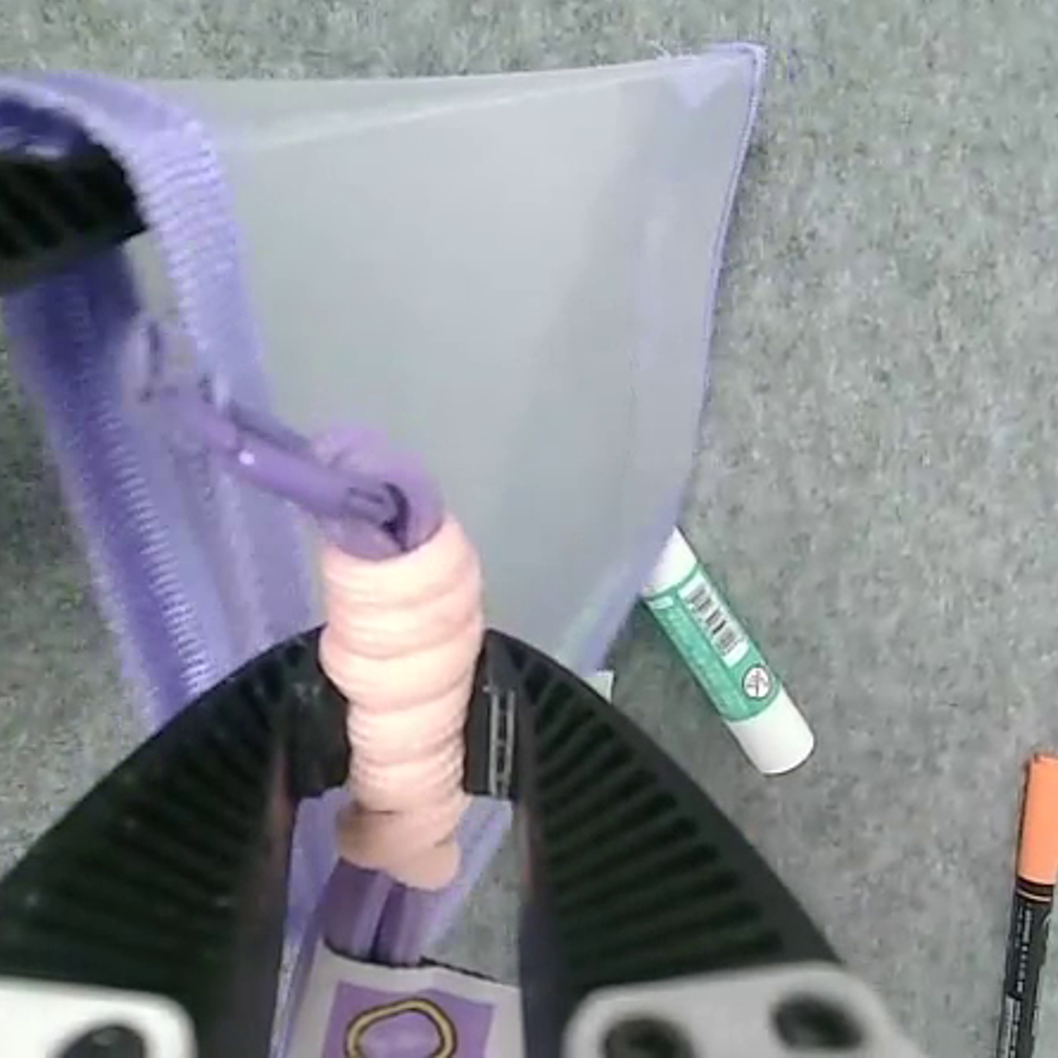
The green label at x=726, y=657 has a width of 2 cm.
The pink coiled charm at x=398, y=607 appears at a camera distance of 12 cm.
At its longest, the green label at x=726, y=657 measures roughly 5 cm.
